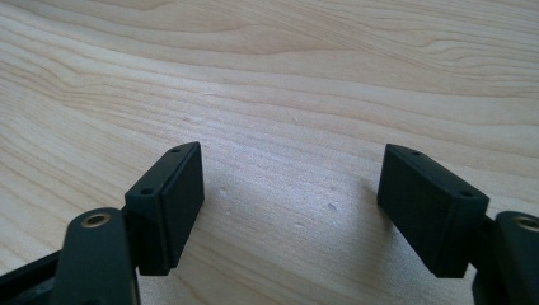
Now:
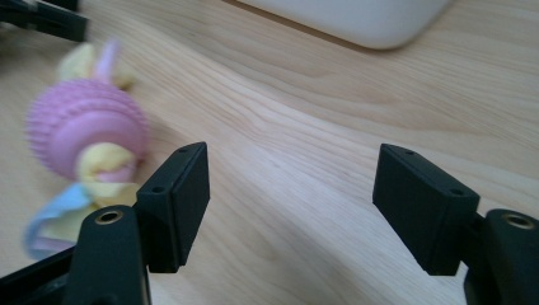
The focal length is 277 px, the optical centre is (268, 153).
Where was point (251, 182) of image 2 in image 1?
[55, 156]
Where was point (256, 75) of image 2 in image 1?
[67, 16]
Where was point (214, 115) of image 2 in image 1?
[0, 75]
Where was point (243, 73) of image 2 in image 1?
[48, 15]
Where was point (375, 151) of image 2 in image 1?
[221, 87]
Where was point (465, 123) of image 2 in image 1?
[321, 40]
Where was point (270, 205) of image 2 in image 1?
[82, 180]
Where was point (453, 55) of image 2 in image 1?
out of view
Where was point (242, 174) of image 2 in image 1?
[42, 148]
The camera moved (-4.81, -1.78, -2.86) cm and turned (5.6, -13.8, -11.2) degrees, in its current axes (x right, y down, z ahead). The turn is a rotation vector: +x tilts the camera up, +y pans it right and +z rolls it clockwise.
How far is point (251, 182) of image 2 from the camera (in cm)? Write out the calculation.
Same point in image 1: (55, 156)
Lens distortion: small
Without the rotation = (55, 156) rotated by (-5.6, 13.8, 11.2) degrees = (146, 151)
Disparity in x = 146 - 251 = -105 px
Pixels from centre = 146 - 268 = -122 px
Depth = (focal length * move right - pixels from centre * move ahead) / disparity = (277 * (-4.81) - (-122) * (-2.86)) / (-105) = (-1332.37 - 348.92) / (-105) = -1681.29 / (-105) = 16.0 cm
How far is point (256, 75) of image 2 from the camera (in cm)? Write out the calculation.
Same point in image 1: (67, 16)
Lens distortion: small
Without the rotation = (67, 16) rotated by (-5.6, 13.8, 11.2) degrees = (183, 37)
Disparity in x = 183 - 256 = -73 px
Pixels from centre = 183 - 268 = -85 px
Depth = (focal length * move right - pixels from centre * move ahead) / disparity = (277 * (-4.81) - (-85) * (-2.86)) / (-73) = (-1332.37 - 243.1) / (-73) = -1575.47 / (-73) = 21.6 cm
